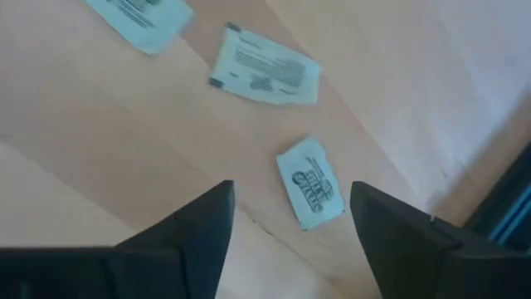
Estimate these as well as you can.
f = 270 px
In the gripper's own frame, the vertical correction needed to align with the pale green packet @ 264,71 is 4.4 cm up.
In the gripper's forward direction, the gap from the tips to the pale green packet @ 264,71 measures 5.5 cm.
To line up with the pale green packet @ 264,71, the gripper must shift left.
